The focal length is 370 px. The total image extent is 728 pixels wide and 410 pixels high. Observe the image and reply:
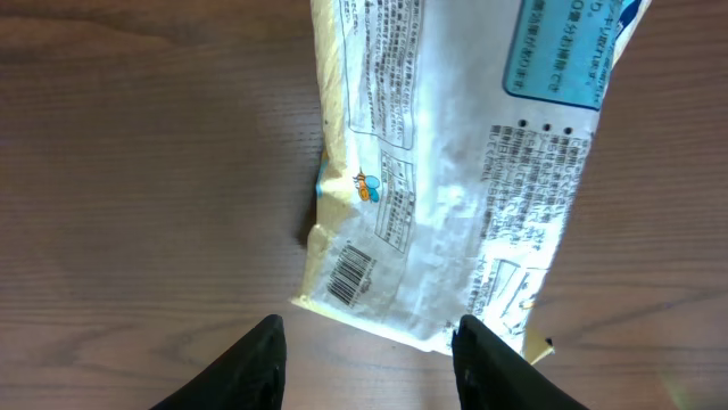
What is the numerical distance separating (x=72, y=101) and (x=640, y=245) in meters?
0.33

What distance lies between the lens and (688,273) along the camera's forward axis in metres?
0.24

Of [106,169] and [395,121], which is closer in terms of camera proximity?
[395,121]

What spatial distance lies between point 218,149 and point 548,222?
6.36 inches

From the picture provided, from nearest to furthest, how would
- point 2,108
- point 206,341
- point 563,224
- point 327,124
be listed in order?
point 563,224 < point 327,124 < point 2,108 < point 206,341

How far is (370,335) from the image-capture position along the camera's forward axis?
27.6 cm

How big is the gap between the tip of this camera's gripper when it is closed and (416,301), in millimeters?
60

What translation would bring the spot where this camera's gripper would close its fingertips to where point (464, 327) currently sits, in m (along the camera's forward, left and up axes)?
(-0.009, -0.024, 0.005)

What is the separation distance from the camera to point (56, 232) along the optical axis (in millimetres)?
227

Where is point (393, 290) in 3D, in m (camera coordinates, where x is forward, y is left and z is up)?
(0.160, -0.011, -0.037)

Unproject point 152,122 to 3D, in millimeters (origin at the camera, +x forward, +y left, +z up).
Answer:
(188, 109, 42)

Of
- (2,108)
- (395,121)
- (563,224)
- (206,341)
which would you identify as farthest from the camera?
(206,341)

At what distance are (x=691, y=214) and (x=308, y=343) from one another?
0.26 metres

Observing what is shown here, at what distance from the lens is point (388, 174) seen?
15.1cm

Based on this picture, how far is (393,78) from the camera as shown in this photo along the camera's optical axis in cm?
12.6

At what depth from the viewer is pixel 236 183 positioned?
20.6cm

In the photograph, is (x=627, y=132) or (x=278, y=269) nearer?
(x=627, y=132)

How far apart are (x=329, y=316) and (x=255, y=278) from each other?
0.08m

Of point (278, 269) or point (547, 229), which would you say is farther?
point (278, 269)

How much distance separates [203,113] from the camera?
18.5 cm

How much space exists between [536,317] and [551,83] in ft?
0.69

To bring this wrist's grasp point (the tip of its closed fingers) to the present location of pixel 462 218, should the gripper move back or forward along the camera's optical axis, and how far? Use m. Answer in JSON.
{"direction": "forward", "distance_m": 0.029}

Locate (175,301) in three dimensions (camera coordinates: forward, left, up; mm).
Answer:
(258, 134, -67)

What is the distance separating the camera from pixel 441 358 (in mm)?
290

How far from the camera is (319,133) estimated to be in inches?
7.49

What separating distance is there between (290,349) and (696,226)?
28.1 cm

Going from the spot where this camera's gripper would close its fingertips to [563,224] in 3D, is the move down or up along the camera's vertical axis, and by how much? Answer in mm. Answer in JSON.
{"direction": "up", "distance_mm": 28}
